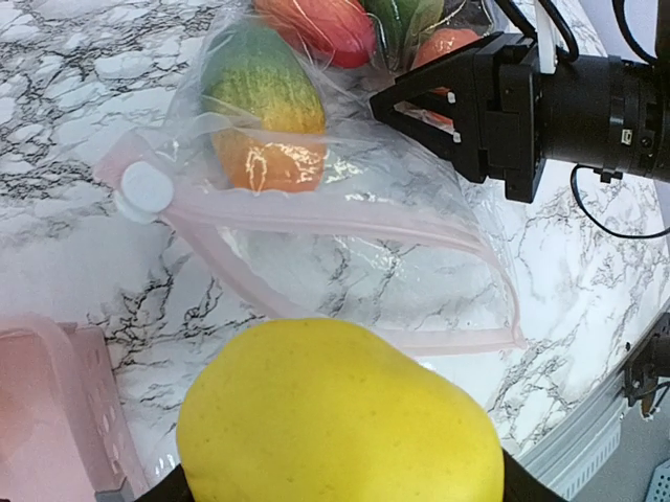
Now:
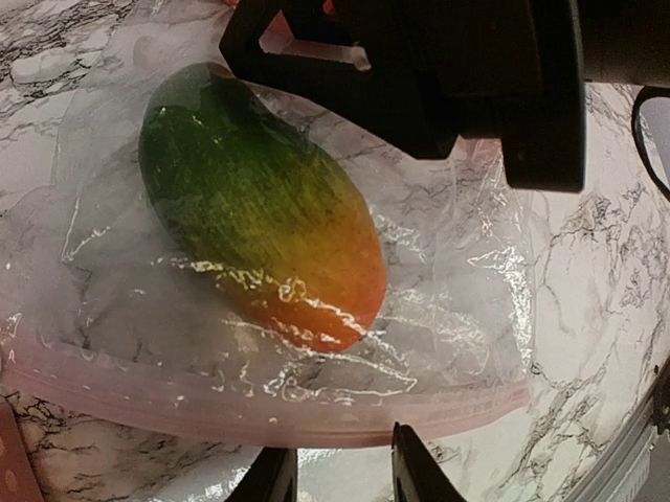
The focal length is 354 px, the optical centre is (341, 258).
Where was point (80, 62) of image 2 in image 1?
[157, 65]
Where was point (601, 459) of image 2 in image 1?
[571, 416]
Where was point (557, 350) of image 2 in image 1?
[528, 312]
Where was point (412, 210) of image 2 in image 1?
[414, 193]
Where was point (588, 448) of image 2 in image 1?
[558, 403]
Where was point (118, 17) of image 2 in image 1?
[185, 28]
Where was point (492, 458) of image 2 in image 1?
[471, 393]
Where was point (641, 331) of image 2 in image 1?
[612, 309]
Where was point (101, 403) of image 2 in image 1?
[179, 325]
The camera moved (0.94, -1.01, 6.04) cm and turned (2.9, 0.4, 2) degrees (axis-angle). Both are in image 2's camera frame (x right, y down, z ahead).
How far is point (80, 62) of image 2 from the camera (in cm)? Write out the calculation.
In image 1: (157, 65)
Lens distortion: too large to triangulate
Depth ≈ 12.6 cm
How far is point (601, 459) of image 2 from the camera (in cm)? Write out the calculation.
In image 1: (571, 416)
Lens distortion: too large to triangulate
Depth ≈ 22.0 cm
